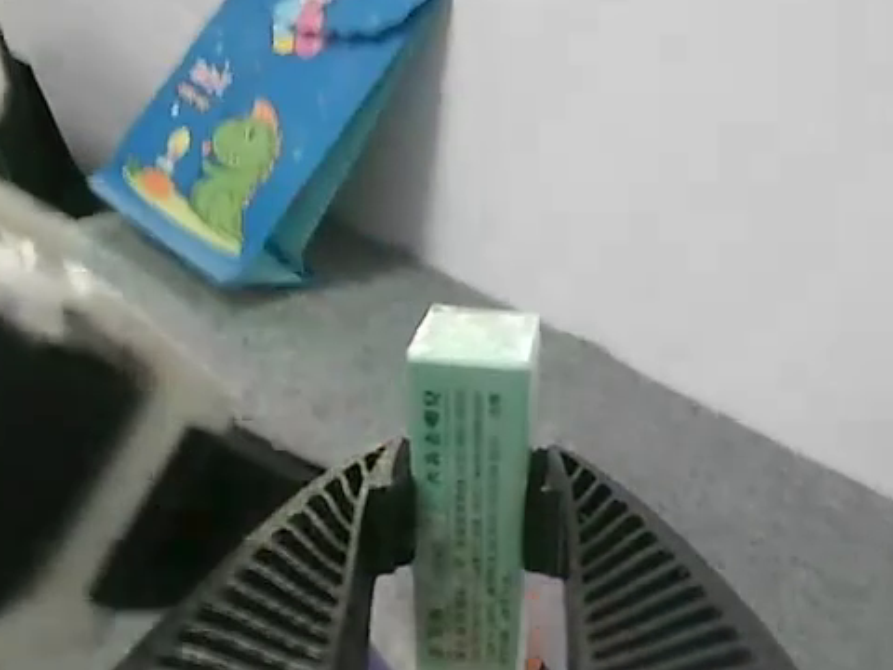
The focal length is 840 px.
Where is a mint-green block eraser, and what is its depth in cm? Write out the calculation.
Location: (469, 395)
Edge pixels: (418, 509), (524, 515)
Span in pixels = √((524 − 418)² + (515 − 509)²) = 106 px
True span ≈ 1.5 cm
Distance from the camera = focal length × true span / span in pixels = 840 × 1.5 / 106 = 11.9 cm
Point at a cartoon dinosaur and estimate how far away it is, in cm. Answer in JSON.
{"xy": [263, 108], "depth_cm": 62.8}
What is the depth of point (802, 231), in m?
0.494
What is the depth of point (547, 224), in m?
0.618
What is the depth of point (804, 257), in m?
0.498
